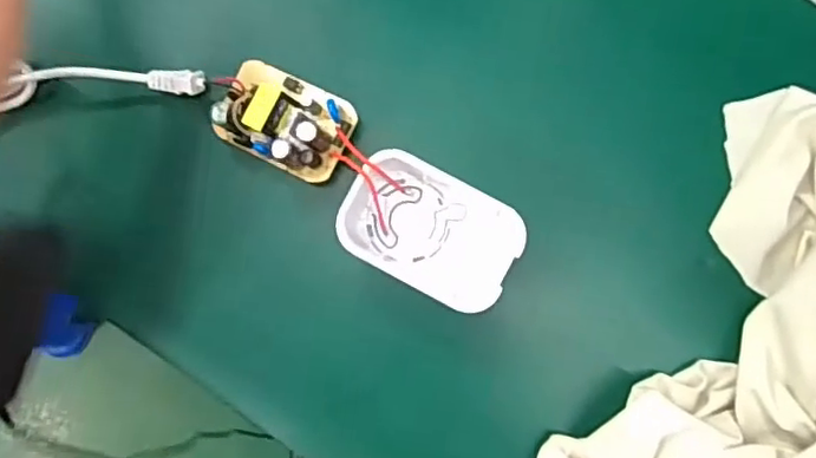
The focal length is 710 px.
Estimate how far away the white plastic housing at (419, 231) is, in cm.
29.3
